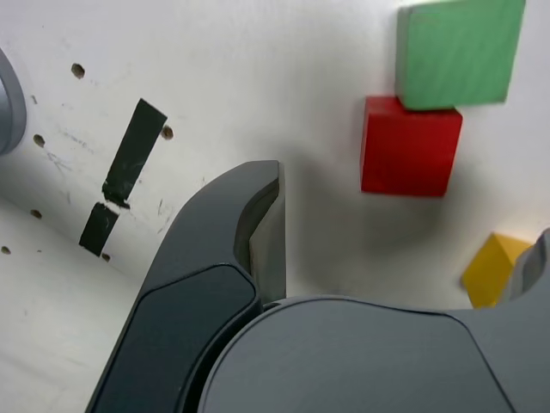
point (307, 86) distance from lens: 0.182 meters.
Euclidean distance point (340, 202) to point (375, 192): 0.048 meters.
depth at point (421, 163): 0.155 meters.
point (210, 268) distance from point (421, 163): 0.120 meters.
